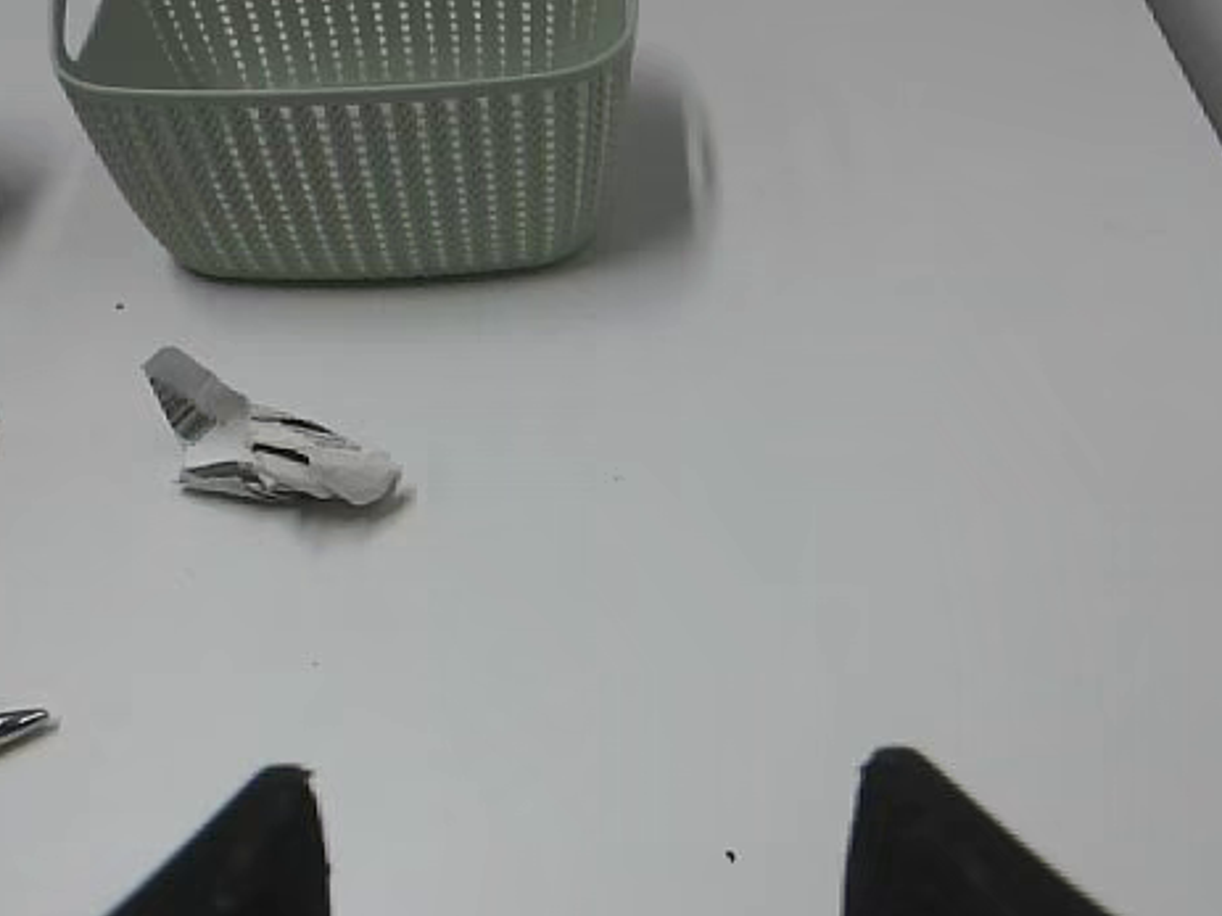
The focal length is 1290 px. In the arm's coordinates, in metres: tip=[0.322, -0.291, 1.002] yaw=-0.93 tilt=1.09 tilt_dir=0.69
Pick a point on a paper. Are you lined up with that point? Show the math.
Paper: at (267, 450)
Where the gripper would land, going straight down: below the picture
Offset right in the picture ≈ -0.119 m
Offset up in the picture ≈ 0.251 m
Picture right, in the arm's axes = (cos(yaw), sin(yaw)) = (cos(-0.93), sin(-0.93)) = (0.598, -0.802)
Picture up, in the arm's axes = (-sin(yaw), cos(yaw)) = (0.802, 0.598)
Move = offset right × picture right + offset up × picture up = -0.119 × (0.598, -0.802) + 0.251 × (0.802, 0.598) = (0.130, 0.246) m
Target = tip + move = (0.322, -0.291) + (0.130, 0.246) = (0.452, -0.045) m
Length of the move = √(0.130² + 0.246²) = 0.278 m
Lined up (within 0.02 m)? 0.278 ≥ 0.02, so no
